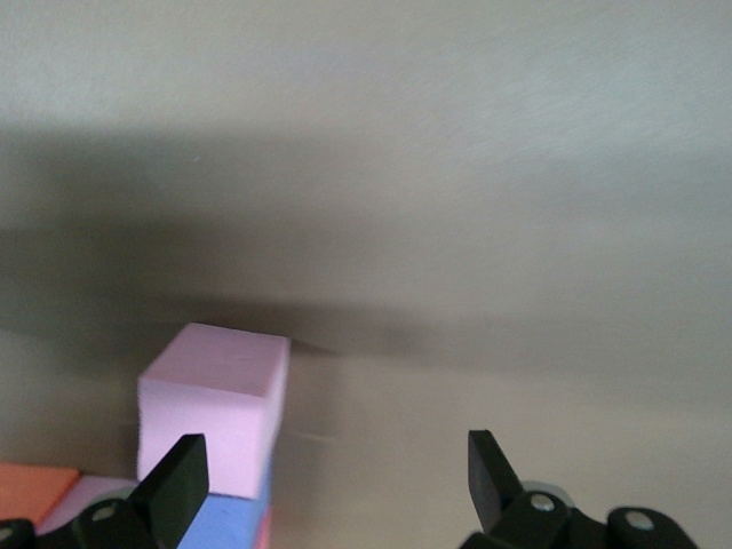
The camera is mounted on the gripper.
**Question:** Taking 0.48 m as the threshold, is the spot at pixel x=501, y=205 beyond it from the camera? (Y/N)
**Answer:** N

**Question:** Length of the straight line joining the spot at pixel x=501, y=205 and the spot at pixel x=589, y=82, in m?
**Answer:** About 0.072 m apart.

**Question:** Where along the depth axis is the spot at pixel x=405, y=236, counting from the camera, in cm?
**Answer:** Around 24.2 cm.

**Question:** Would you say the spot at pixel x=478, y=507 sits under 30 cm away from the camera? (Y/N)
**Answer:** Y

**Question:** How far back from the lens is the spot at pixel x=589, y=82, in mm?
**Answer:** Estimated at 217 mm.

